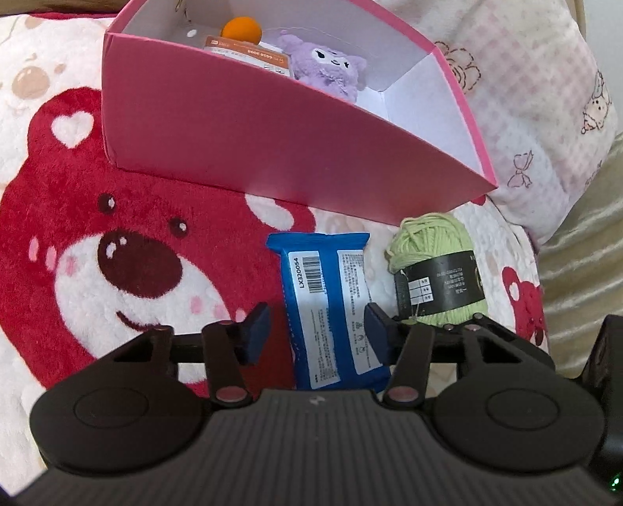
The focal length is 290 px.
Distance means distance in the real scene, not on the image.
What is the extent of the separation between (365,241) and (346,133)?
10.1 centimetres

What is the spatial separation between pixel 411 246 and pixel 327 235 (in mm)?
72

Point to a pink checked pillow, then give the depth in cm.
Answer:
[539, 84], 29.0 cm

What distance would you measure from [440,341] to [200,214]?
0.534 ft

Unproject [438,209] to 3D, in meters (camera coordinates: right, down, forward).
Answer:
(0.117, -0.040, 0.249)

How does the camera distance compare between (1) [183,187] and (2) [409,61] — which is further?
(2) [409,61]

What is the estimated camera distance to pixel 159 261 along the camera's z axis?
159mm

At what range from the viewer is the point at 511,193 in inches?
16.73

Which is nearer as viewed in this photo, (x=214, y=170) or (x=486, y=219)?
(x=214, y=170)

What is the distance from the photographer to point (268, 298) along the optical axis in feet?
0.630

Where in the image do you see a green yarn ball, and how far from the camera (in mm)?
(437, 268), 212 mm

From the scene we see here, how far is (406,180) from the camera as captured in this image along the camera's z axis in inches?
7.85

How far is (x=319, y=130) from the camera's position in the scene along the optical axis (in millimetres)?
148

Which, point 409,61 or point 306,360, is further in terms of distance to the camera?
point 409,61

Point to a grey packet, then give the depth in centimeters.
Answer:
(249, 52), 20.7 centimeters

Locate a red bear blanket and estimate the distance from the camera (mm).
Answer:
(115, 249), 145 mm

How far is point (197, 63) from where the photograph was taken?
0.096 metres

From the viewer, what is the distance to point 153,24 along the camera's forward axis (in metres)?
0.132

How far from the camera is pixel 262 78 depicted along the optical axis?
0.110 meters

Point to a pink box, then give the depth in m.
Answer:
(249, 131), 0.145 m

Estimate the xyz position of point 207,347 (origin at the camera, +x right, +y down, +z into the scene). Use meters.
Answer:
(-0.032, 0.029, 0.081)

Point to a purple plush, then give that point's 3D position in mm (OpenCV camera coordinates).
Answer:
(327,72), at (16, -182, 252)

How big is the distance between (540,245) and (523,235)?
0.389ft
